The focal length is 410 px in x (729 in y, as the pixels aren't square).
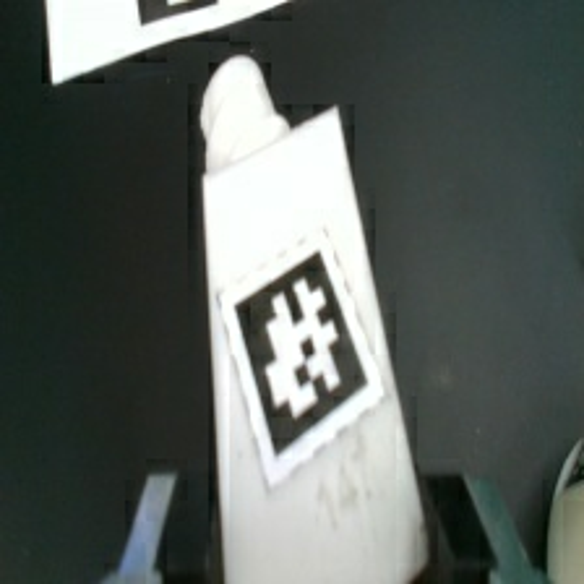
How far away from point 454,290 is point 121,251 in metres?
0.17

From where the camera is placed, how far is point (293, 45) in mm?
254

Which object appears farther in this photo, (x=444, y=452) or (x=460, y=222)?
(x=460, y=222)

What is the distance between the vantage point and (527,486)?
0.639 ft

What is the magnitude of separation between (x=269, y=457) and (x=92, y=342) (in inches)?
5.89

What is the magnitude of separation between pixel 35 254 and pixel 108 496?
0.08 meters

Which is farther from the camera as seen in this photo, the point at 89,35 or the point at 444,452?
the point at 89,35

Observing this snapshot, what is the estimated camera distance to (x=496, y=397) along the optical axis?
0.673 ft

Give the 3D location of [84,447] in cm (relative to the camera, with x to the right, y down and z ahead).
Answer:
(-9.3, 4.0, 18.2)

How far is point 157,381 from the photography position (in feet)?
0.63

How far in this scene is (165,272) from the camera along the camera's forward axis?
0.21m

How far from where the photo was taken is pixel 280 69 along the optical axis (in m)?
0.25

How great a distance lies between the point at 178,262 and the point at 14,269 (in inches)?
3.11

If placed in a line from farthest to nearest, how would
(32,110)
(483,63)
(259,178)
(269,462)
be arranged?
(483,63)
(32,110)
(259,178)
(269,462)

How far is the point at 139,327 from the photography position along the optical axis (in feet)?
0.65

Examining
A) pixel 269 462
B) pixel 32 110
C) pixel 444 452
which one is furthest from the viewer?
pixel 32 110

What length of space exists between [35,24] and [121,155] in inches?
3.11

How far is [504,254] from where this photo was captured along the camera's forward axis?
0.747 feet

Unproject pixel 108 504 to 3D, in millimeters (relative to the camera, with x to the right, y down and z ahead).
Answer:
(-80, 52, 177)

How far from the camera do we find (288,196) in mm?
95

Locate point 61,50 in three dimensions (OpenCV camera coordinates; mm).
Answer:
(-136, -77, 239)

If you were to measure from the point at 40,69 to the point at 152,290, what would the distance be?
0.11m
